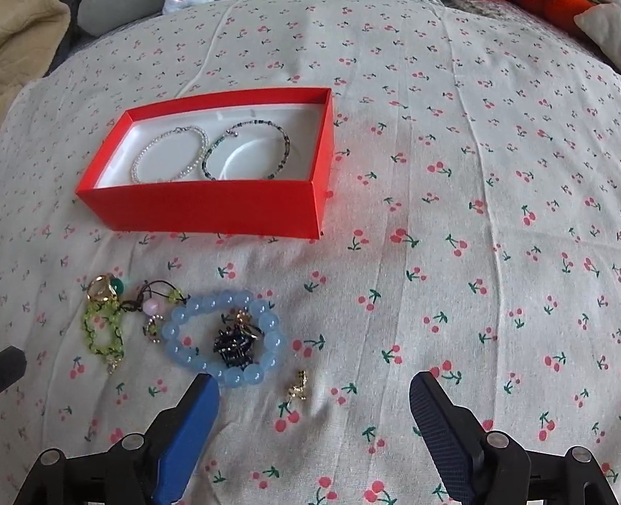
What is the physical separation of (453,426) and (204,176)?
0.639ft

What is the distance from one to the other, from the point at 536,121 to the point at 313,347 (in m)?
0.32

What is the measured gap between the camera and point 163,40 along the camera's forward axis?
1.163 feet

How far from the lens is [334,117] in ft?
0.83

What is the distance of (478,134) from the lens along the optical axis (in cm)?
24.2

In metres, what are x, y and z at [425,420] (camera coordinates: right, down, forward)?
(0.038, 0.054, 0.088)

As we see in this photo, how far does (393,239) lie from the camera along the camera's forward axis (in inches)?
7.73

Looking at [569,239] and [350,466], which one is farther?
[569,239]

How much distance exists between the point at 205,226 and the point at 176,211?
23 mm

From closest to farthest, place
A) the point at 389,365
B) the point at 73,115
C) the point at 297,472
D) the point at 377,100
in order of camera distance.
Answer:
the point at 297,472 < the point at 389,365 < the point at 377,100 < the point at 73,115

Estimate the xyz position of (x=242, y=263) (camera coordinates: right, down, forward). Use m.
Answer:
(-0.043, 0.006, 0.200)

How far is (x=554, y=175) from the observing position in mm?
217

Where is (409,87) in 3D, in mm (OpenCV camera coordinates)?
(98, -172, 284)

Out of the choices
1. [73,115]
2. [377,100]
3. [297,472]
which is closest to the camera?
[297,472]

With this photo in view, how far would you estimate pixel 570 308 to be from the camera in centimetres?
16.0

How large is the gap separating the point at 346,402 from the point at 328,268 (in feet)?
0.26

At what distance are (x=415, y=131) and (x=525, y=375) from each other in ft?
0.66

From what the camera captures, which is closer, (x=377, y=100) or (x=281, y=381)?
(x=281, y=381)

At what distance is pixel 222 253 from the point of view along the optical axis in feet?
0.67

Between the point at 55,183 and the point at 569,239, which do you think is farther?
the point at 55,183

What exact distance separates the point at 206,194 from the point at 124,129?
0.13 metres

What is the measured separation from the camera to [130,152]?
0.22 metres

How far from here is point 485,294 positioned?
0.17m
